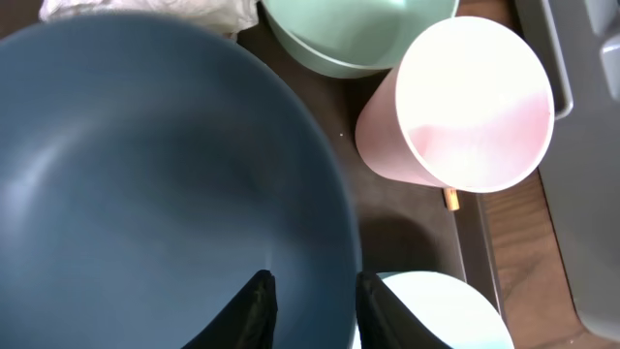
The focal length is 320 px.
- Please report the distance between the lens and the spot at (189, 250). (Unit: millimetres)
- 171 millimeters
- How far is the spot at (533, 92) located from the spot at (161, 93)? (Unit: millimetres)
- 173 millimeters
- Let me know the depth of the spot at (533, 92). (Unit: millimetres)
- 141 millimeters
- Estimate the real-world distance between the spot at (189, 250) and the spot at (180, 332). (Unit: millimetres)
- 43 millimeters
- The spot at (14, 192) to the spot at (415, 177), how far? (Unit: millimetres)
- 195 millimeters
- i need the depth for the spot at (487, 52)
(Unit: millimetres)
- 147 millimeters
